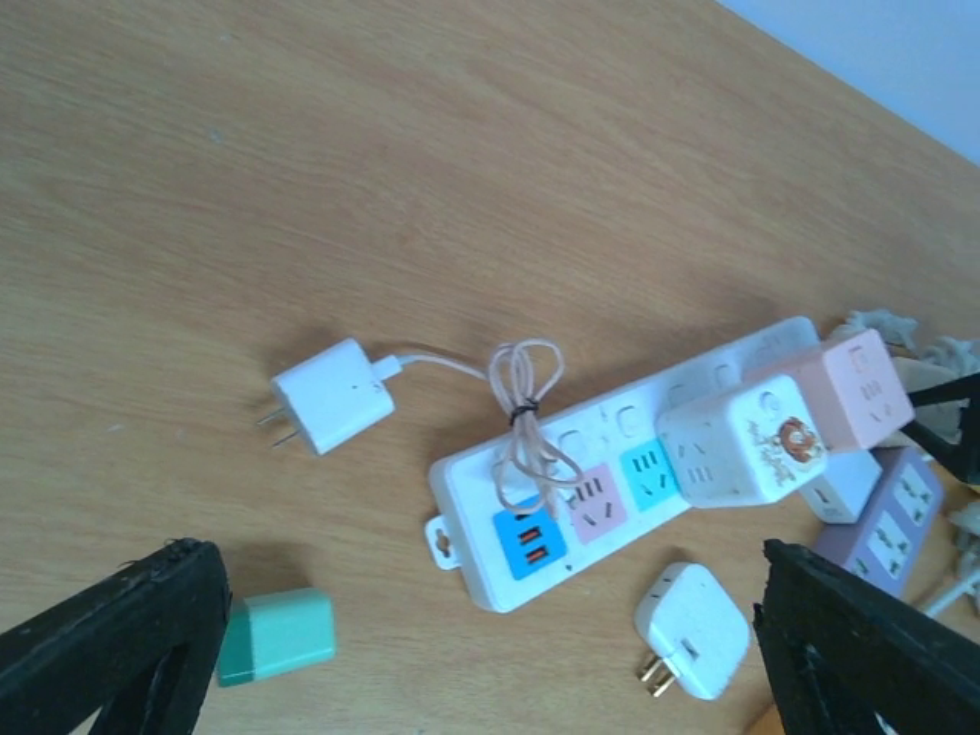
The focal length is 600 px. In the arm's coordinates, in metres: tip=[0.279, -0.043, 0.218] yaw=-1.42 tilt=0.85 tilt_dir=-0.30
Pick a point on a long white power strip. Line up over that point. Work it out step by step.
Long white power strip: pixel (512, 558)
Where the gripper would land: (288, 550)
Gap right in the image ≈ 0.101 m
Gap up in the image ≈ -0.002 m
Image right, in the arm's axes = (cos(yaw), sin(yaw)) = (cos(-1.42), sin(-1.42)) = (0.150, -0.989)
Image up, in the arm's axes = (-sin(yaw), cos(yaw)) = (0.989, 0.150)
Move = gap right * image right + gap up * image up = 0.101 * (0.150, -0.989) + (-0.002) * (0.989, 0.150) = (0.013, -0.100) m
Target = tip + move = (0.279, -0.043) + (0.013, -0.100) = (0.292, -0.143) m
Distance to move = sqrt(0.013^2 + (-0.100)^2) = 0.101 m
Lined up already (within 0.02 m)? 0.101 >= 0.02, so no
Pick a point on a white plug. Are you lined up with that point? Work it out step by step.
White plug: pixel (695, 631)
Where the gripper would land: (288, 550)
Gap right in the image ≈ 0.226 m
Gap up in the image ≈ -0.043 m
Image right, in the arm's axes = (cos(yaw), sin(yaw)) = (cos(-1.42), sin(-1.42)) = (0.150, -0.989)
Image up, in the arm's axes = (-sin(yaw), cos(yaw)) = (0.989, 0.150)
Move = gap right * image right + gap up * image up = 0.226 * (0.150, -0.989) + (-0.043) * (0.989, 0.150) = (-0.009, -0.230) m
Target = tip + move = (0.279, -0.043) + (-0.009, -0.230) = (0.270, -0.273) m
Distance to move = sqrt((-0.009)^2 + (-0.230)^2) = 0.230 m
Lined up (within 0.02 m)? 0.230 >= 0.02, so no
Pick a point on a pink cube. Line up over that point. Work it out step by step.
Pink cube: pixel (849, 382)
Where the gripper would land: (288, 550)
Gap right in the image ≈ 0.281 m
Gap up in the image ≈ 0.094 m
Image right, in the arm's axes = (cos(yaw), sin(yaw)) = (cos(-1.42), sin(-1.42)) = (0.150, -0.989)
Image up, in the arm's axes = (-sin(yaw), cos(yaw)) = (0.989, 0.150)
Move = gap right * image right + gap up * image up = 0.281 * (0.150, -0.989) + 0.094 * (0.989, 0.150) = (0.135, -0.264) m
Target = tip + move = (0.279, -0.043) + (0.135, -0.264) = (0.414, -0.307) m
Distance to move = sqrt(0.135^2 + (-0.264)^2) = 0.297 m
Lined up already (within 0.02 m)? 0.297 >= 0.02, so no
